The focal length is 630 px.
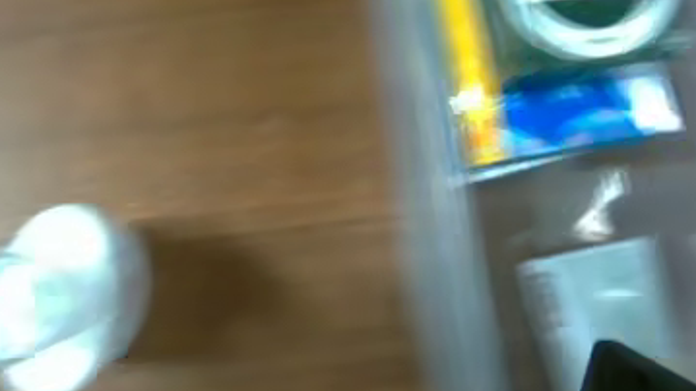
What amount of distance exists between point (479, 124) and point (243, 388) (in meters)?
0.16

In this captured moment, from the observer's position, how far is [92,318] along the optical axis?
17.8 centimetres

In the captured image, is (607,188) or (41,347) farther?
(607,188)

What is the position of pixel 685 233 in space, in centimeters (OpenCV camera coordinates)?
(16.6, 1.8, 33.1)

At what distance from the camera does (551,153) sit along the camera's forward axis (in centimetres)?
25.1

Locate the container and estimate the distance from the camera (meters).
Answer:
(425,246), 0.310 meters

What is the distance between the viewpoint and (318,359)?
296 millimetres

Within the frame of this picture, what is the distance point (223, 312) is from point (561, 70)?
177mm

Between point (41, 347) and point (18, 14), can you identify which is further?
point (18, 14)

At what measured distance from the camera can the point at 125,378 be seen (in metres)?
0.28

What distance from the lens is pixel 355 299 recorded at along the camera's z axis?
30.2 cm

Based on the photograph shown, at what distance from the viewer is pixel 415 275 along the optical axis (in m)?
0.31

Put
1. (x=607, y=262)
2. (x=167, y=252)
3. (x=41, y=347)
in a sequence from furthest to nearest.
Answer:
(x=607, y=262), (x=167, y=252), (x=41, y=347)

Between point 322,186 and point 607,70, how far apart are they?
0.439ft

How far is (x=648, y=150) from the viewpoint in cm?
33.4

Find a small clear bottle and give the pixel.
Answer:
(41,299)

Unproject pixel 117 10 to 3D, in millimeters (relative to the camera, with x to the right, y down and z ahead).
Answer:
(-116, -93, 300)

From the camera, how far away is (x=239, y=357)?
29.1 cm

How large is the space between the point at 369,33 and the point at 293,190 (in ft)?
0.29
